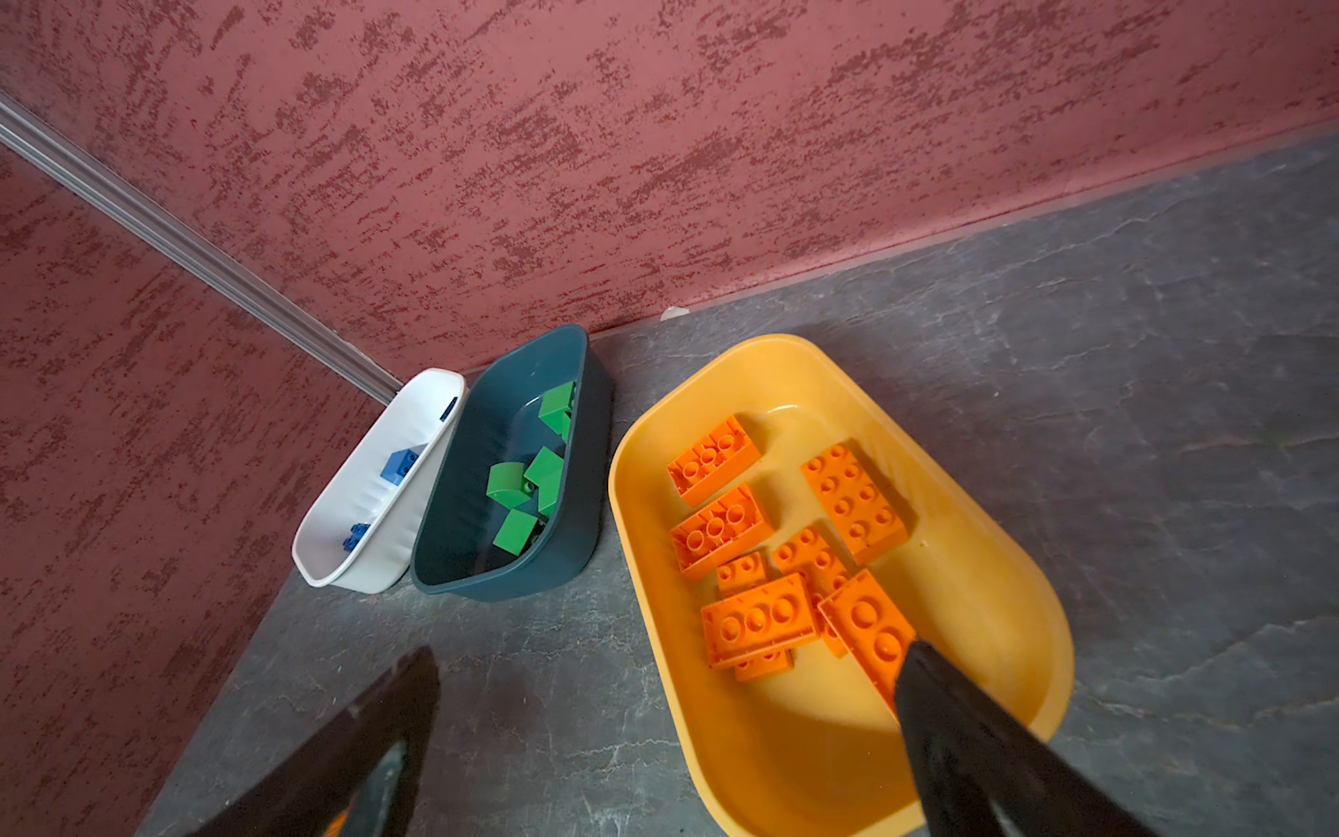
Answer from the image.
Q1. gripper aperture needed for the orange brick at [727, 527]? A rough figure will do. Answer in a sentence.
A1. The orange brick at [727, 527] is roughly 37 mm across.

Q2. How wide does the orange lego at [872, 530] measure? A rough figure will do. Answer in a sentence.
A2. A gripper closing on the orange lego at [872, 530] needs an opening of about 31 mm.

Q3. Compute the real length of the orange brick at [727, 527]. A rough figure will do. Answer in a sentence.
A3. The maximum extent of the orange brick at [727, 527] is roughly 65 mm.

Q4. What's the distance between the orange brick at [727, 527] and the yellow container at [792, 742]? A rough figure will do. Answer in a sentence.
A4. The estimated distance from the yellow container at [792, 742] to the orange brick at [727, 527] is 113 mm.

